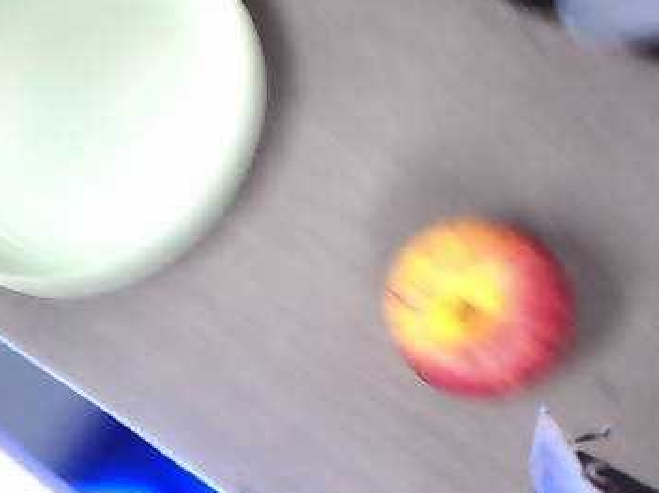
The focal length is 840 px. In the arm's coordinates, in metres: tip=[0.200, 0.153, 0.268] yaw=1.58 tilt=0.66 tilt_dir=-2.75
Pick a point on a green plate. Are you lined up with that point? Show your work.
Green plate: at (74, 117)
Spot straight below the gripper: (403, 485)
Error right in the picture ≈ -0.168 m
Error up in the picture ≈ 0.192 m
Picture right, in the arm's axes = (cos(yaw), sin(yaw)) = (cos(1.58), sin(1.58)) = (-0.009, 1.000)
Picture up, in the arm's axes = (-sin(yaw), cos(yaw)) = (-1.000, -0.009)
Move = error right · picture right + error up · picture up = -0.168 · (-0.009, 1.000) + 0.192 · (-1.000, -0.009) = (-0.190, -0.170) m
New position = tip + move = (0.200, 0.153) + (-0.190, -0.170) = (0.010, -0.017) m
Length of the move = √((-0.190)² + (-0.170)²) = 0.255 m
Lined up (within 0.02 m)? 0.255 ≥ 0.02, so no
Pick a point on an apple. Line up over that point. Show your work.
Apple: at (479, 300)
Spot straight below the gripper: (403, 485)
Error right in the picture ≈ 0.037 m
Error up in the picture ≈ 0.068 m
Picture right, in the arm's axes = (cos(yaw), sin(yaw)) = (cos(1.58), sin(1.58)) = (-0.009, 1.000)
Picture up, in the arm's axes = (-sin(yaw), cos(yaw)) = (-1.000, -0.009)
Move = error right · picture right + error up · picture up = 0.037 · (-0.009, 1.000) + 0.068 · (-1.000, -0.009) = (-0.068, 0.036) m
New position = tip + move = (0.200, 0.153) + (-0.068, 0.036) = (0.132, 0.189) m
Length of the move = √((-0.068)² + 0.036²) = 0.077 m
Lined up already (within 0.02 m)? 0.077 ≥ 0.02, so no
